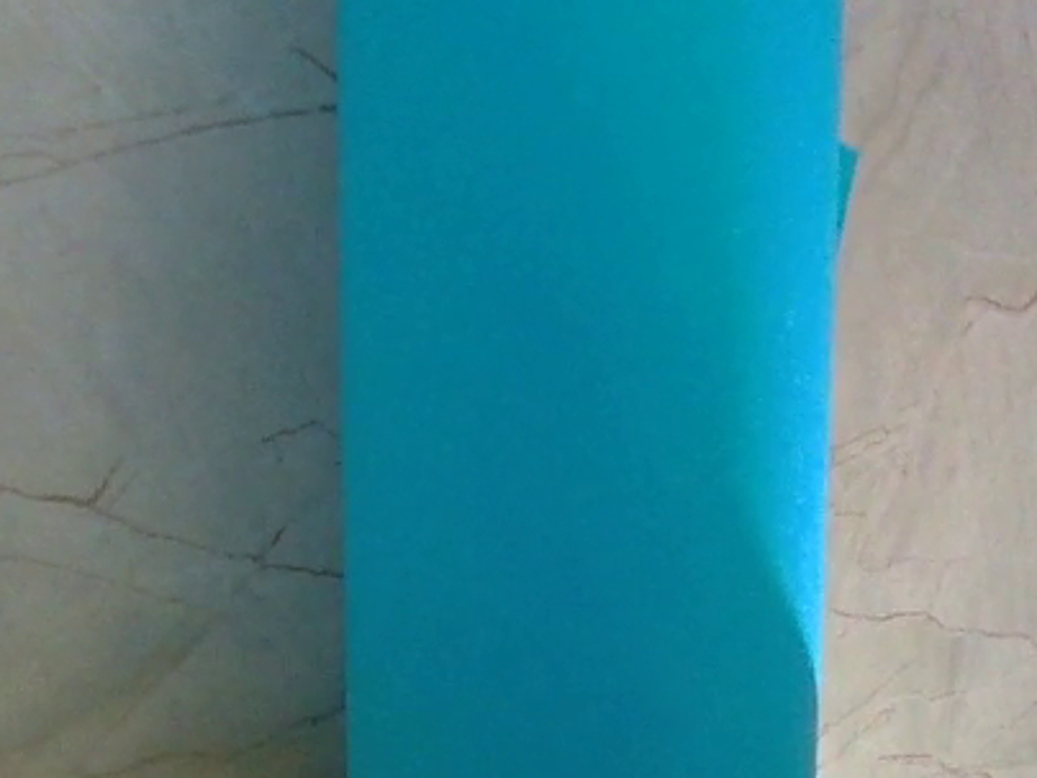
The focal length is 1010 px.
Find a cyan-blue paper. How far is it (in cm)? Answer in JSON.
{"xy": [589, 60], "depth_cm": 5.5}
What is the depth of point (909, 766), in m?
0.170
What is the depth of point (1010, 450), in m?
0.172
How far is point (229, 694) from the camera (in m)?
0.086
